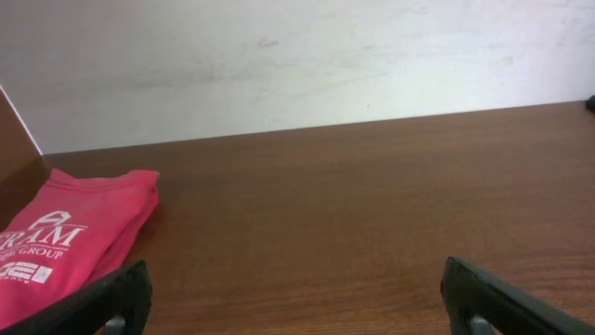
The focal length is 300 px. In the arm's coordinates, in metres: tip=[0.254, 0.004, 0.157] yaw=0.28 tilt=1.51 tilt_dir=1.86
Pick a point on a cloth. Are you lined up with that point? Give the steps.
Cloth: pixel (67, 240)
Going straight down, the gripper lands: below the image
Gap right in the image: about -0.251 m
Gap up in the image: about 0.163 m
Image right, in the arm's axes = (cos(yaw), sin(yaw)) = (cos(0.28), sin(0.28)) = (0.961, 0.276)
Image up, in the arm's axes = (-sin(yaw), cos(yaw)) = (-0.276, 0.961)
Move = gap right * image right + gap up * image up = -0.251 * (0.961, 0.276) + 0.163 * (-0.276, 0.961) = (-0.286, 0.087) m
New position = tip + move = (0.254, 0.004) + (-0.286, 0.087) = (-0.032, 0.091) m
Distance to move = sqrt((-0.286)^2 + 0.087^2) = 0.299 m
Lined up (within 0.02 m)? 0.299 >= 0.02, so no
